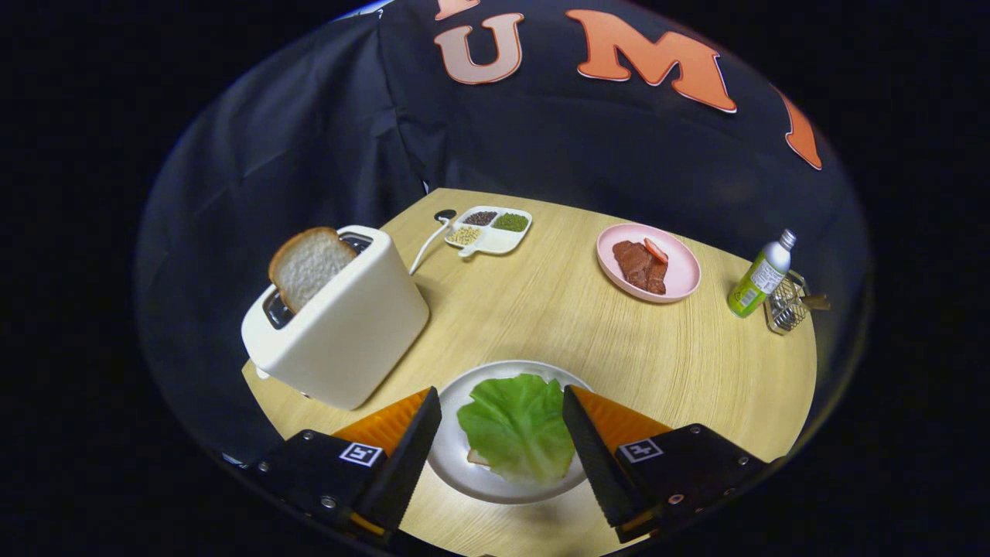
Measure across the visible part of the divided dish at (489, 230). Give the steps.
Physical size ≈ 17.3 cm
Edges: (446, 234), (530, 227)
Apparent size = sqrt((530 - 446)^2 + (234 - 227)^2) = 84 px
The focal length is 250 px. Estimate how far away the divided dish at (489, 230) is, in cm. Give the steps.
Distance = focal length * physical size / apparent size = 250 * 17.3 / 84 = 51.5 cm
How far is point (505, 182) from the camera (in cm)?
77.1
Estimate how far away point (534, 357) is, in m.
0.316
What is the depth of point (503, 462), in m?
0.191
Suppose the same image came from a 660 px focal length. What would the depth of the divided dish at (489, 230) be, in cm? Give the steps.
Distance = focal length * physical size / apparent size = 660 * 17.3 / 84 = 135.9 cm
